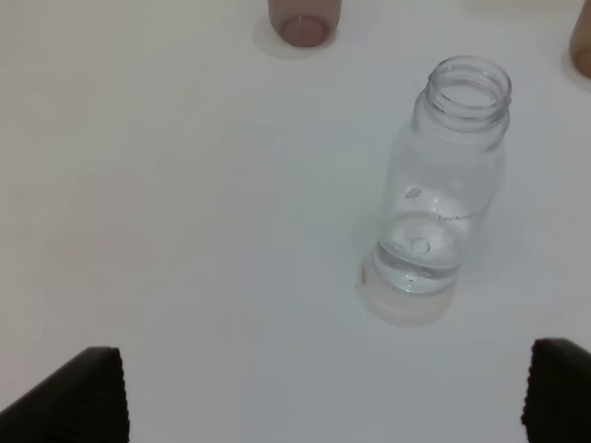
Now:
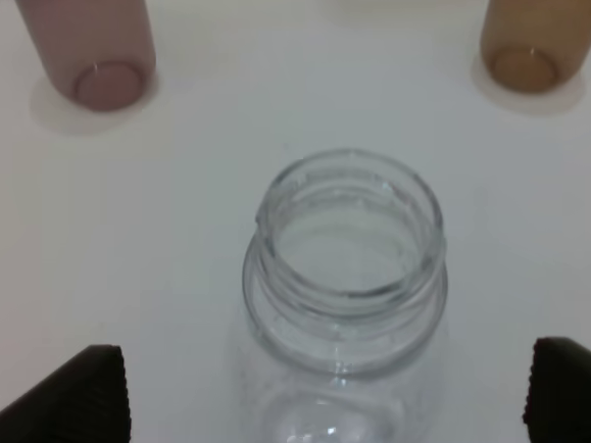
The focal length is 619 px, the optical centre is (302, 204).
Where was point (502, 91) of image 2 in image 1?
[580, 78]
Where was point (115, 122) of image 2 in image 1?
[305, 56]
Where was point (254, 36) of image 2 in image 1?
[406, 12]
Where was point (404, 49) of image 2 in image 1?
[514, 37]
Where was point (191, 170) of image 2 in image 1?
[351, 94]
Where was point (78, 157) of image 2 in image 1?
[280, 74]
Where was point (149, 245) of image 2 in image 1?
[321, 134]
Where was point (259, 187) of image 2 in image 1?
[395, 112]
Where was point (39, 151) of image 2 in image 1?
[256, 66]
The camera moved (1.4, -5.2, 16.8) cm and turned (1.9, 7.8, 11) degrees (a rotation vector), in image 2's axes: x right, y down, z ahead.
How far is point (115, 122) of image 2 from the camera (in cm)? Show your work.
Match in image 1: (305, 56)
Lens distortion: small
Corrected for the turn = (305, 56) rotated by (-1.9, -7.8, -11) degrees = (194, 86)
Parallax in x = 194 − 115 = 79 px
Pixels from centre = 194 − 302 = -108 px
Depth = (focal length × move right − pixels from centre × move ahead) ÷ parallax = (619 × 1.4 − (-108) × 16.8) ÷ 79 = (866.6 − (-1814.4)) ÷ 79 = 2681 ÷ 79 = 33.9 cm
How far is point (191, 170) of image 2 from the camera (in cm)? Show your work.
Match in image 1: (351, 94)
Lens distortion: small
Corrected for the turn = (351, 94) rotated by (-1.9, -7.8, -11) degrees = (247, 116)
Parallax in x = 247 − 191 = 56 px
Pixels from centre = 247 − 302 = -55 px
Depth = (focal length × move right − pixels from centre × move ahead) ÷ parallax = (619 × 1.4 − (-55) × 16.8) ÷ 56 = (866.6 − (-924)) ÷ 56 = 1790.6 ÷ 56 = 32.0 cm
